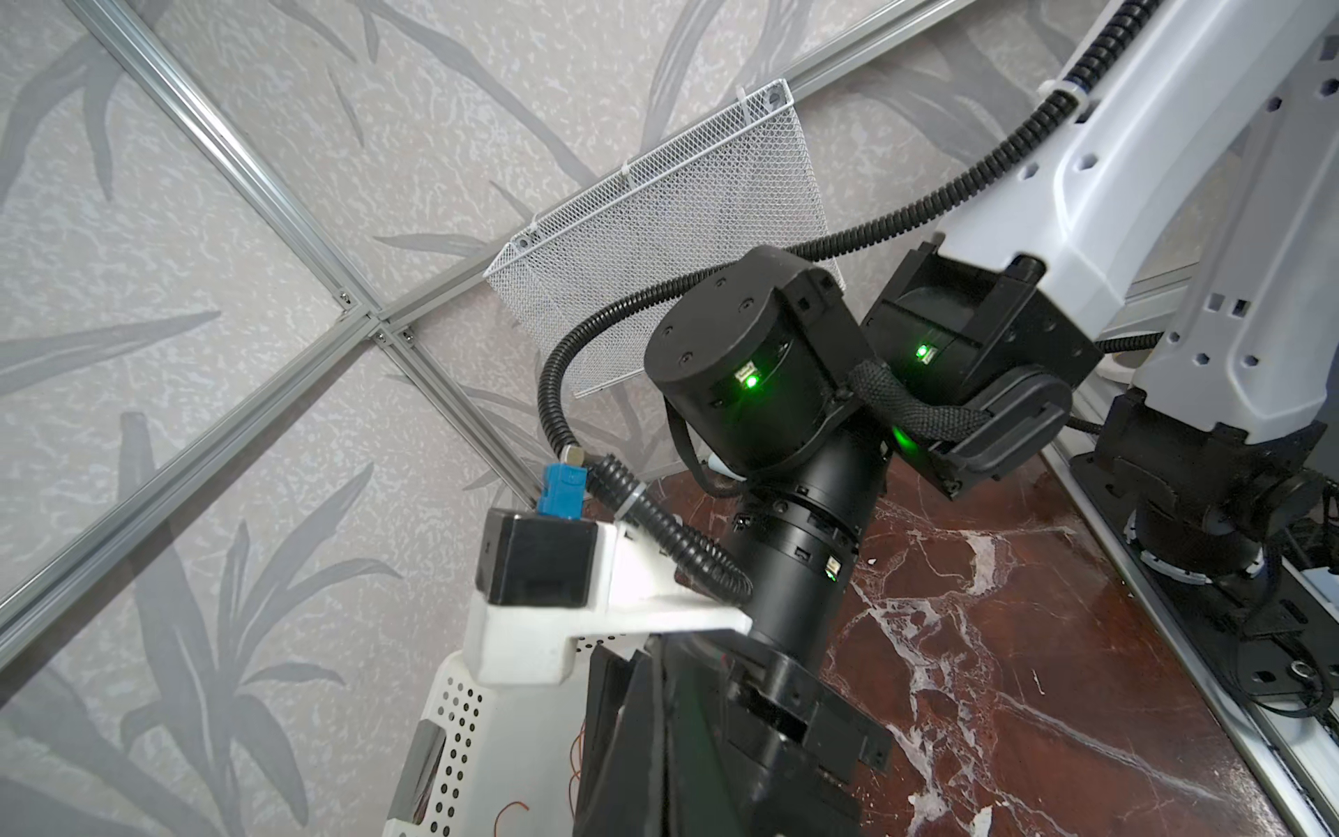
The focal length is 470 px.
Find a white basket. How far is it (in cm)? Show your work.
Pixel: (718, 193)
Edge pixels: (494, 289), (807, 154)
Size in the image = √((807 − 494)² + (289 − 154)²) = 341 px
Physical size ≈ 35.9 cm
Depth = focal length × physical size / size in the image = 470 × 35.9 / 341 = 49.5 cm
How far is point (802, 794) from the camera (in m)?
0.13
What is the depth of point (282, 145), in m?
0.56
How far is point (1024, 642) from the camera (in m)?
0.37
